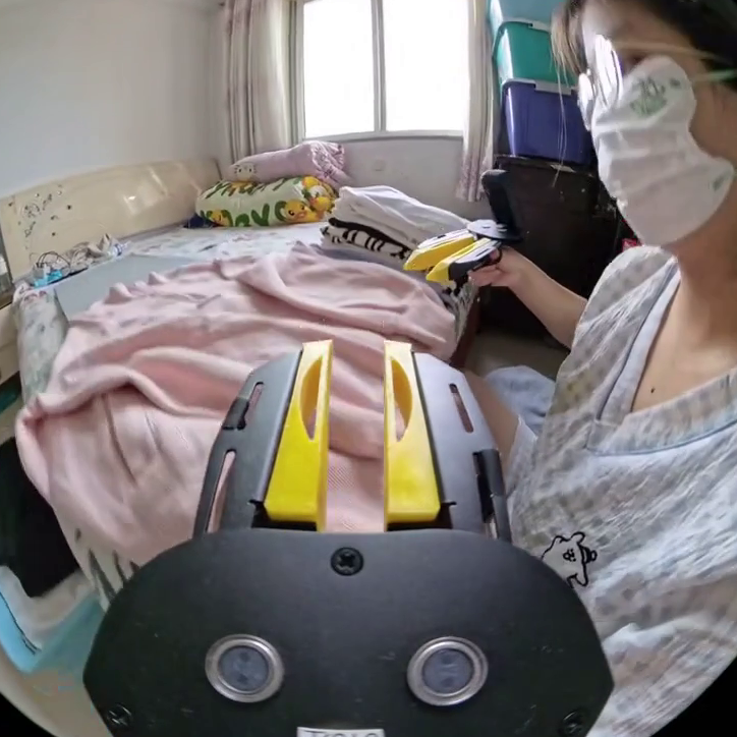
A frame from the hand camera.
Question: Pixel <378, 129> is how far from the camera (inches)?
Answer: 89.6 inches

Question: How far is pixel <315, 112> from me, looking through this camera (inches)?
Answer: 94.6 inches

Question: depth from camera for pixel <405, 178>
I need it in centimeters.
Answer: 226.5 centimeters

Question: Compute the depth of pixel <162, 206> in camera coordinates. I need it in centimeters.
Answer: 236.5 centimeters

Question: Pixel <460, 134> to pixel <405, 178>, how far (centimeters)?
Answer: 65.4 centimeters

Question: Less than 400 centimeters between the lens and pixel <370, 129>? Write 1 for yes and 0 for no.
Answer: 1

